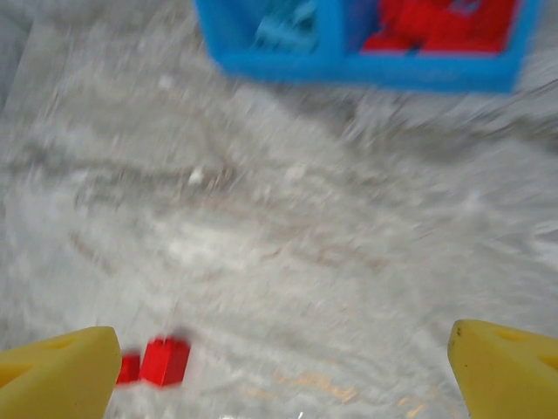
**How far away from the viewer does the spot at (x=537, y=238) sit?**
About 26.2 centimeters

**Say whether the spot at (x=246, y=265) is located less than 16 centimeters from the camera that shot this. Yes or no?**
No

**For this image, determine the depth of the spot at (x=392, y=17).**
About 33.4 centimeters

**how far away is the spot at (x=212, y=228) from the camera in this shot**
About 39.2 centimeters

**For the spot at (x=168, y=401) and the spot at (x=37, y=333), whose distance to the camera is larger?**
The spot at (x=37, y=333)

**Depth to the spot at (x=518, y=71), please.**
About 24.8 centimeters

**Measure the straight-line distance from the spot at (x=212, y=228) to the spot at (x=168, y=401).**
About 18.8 centimeters

